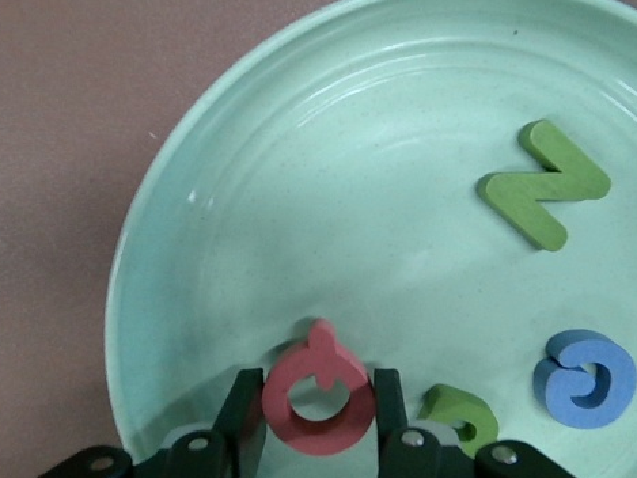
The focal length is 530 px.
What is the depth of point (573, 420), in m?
0.168
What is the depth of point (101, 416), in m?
0.168
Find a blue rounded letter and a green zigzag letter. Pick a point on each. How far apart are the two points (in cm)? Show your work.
Blue rounded letter: at (586, 378), depth ≈ 16.7 cm
Green zigzag letter: at (545, 185), depth ≈ 15.6 cm
Gap across the image ≈ 6.4 cm
Depth gap = 16.7 - 15.6 = 1.1 cm
Straight-line distance = sqrt(gap across the image^2 + depth gap^2) = sqrt(6.4^2 + 1.1^2) = 6.5 cm
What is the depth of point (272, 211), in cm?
15.7
